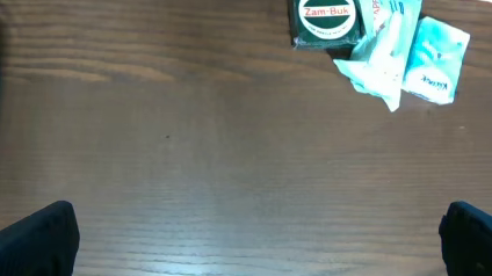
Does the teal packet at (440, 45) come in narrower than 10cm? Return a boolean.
true
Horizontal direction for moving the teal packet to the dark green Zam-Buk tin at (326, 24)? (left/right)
left
